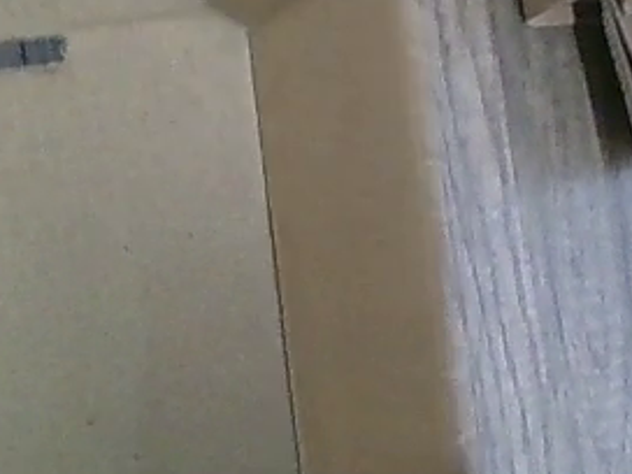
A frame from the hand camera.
Input: quick q: the surface at (x=259, y=180) under 10 centimeters from the cam? Write 1 for yes and 0 for no.
Output: 0
Input: Which is nearer to us in this shot, the surface at (x=196, y=38) or the surface at (x=609, y=70)? Use a full sentence.
Output: Between the surface at (x=196, y=38) and the surface at (x=609, y=70), the one more in the foreground is the surface at (x=196, y=38).
Input: Tell me the distance between the camera and the surface at (x=56, y=29). Use a full sentence.
Output: From where the picture was taken, the surface at (x=56, y=29) is about 19.8 centimeters away.
Input: Please report the distance between the lens and the surface at (x=561, y=300). Use a full sentence.
Output: From the lens, the surface at (x=561, y=300) is about 30.6 centimeters away.
Input: Give me the depth of the surface at (x=168, y=396). Use a full sentence.
Output: By my estimate, the surface at (x=168, y=396) is 20.1 centimeters from the camera.
Input: Depth estimate for the surface at (x=124, y=400), please. Use a full sentence.
Output: The z-distance from the camera to the surface at (x=124, y=400) is 19.8 centimeters.
